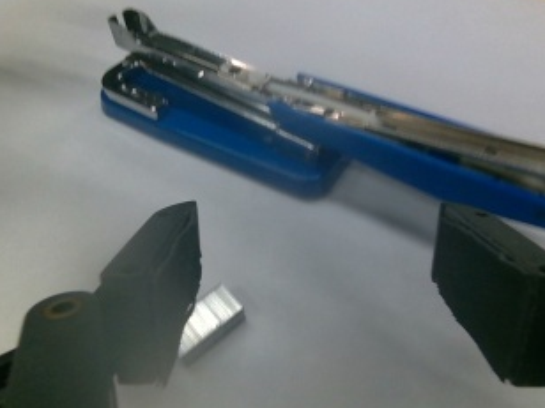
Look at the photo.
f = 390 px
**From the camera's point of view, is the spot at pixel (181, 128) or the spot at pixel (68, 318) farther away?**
the spot at pixel (181, 128)

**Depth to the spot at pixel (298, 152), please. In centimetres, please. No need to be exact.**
about 16 cm

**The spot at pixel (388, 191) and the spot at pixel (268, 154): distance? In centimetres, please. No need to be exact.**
about 5 cm

